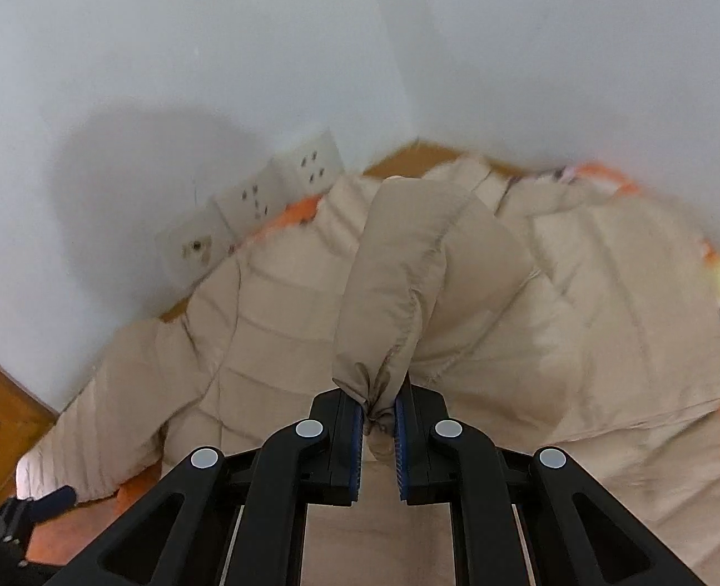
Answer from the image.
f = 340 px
pixel column 263, row 428 z-depth = 25cm.
pixel column 216, row 300 z-depth = 36cm.
pixel column 193, row 340 z-depth = 32cm.
pixel column 347, row 252 z-depth = 34cm.
pixel column 581, row 170 z-depth = 29cm.
pixel column 329, row 15 z-depth = 34cm.
measured depth of pixel column 297, row 119 = 41cm.
pixel column 216, row 300 → pixel column 263, row 428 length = 17cm.
